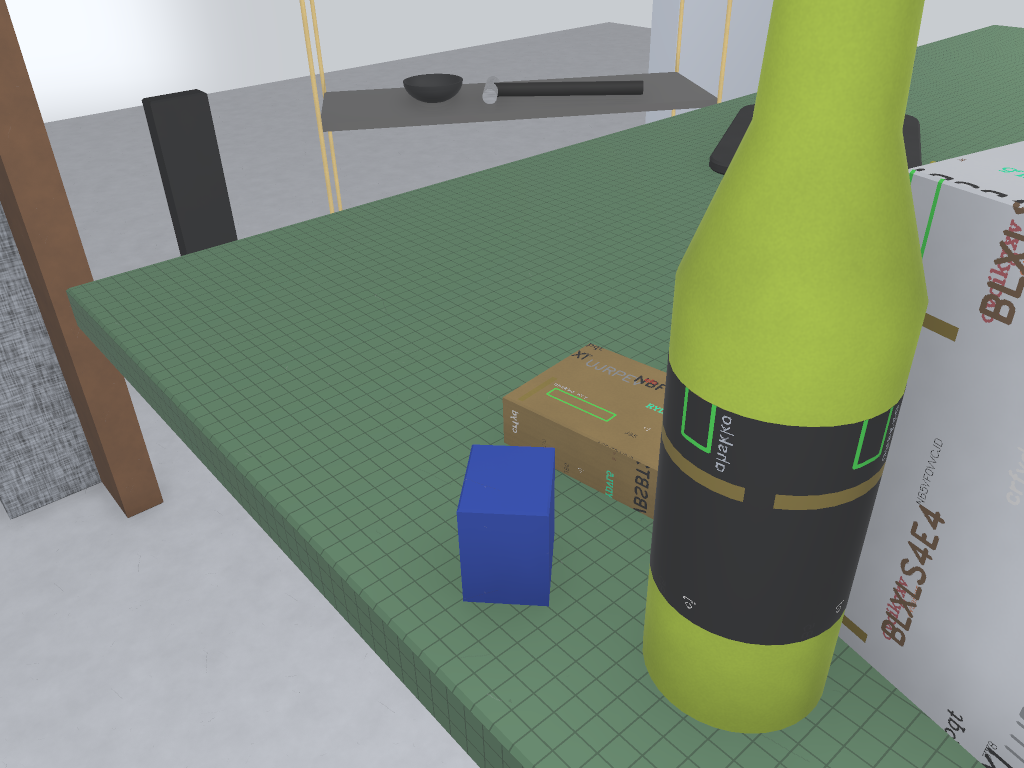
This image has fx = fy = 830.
The block at column 507, row 525 is at a depth of 28.2 cm.
Measured from the camera, the spot at pixel column 294, row 634 is 128.6 cm away.
Of the spot at pixel column 221, row 229 and the spot at pixel column 60, row 241, the one sitting further away is the spot at pixel column 221, row 229.
Relative to the camera, the spot at pixel column 534, row 550 sits at a depth of 28.6 cm.
For the spot at pixel column 374, row 563 versus the spot at pixel column 903, row 193, closer to the camera is the spot at pixel column 903, row 193.
Measured point to point, the spot at pixel column 60, row 241 and the block at column 507, row 525 are 122.3 cm apart.
The spot at pixel column 1014, row 608 sits 22.0 cm from the camera.
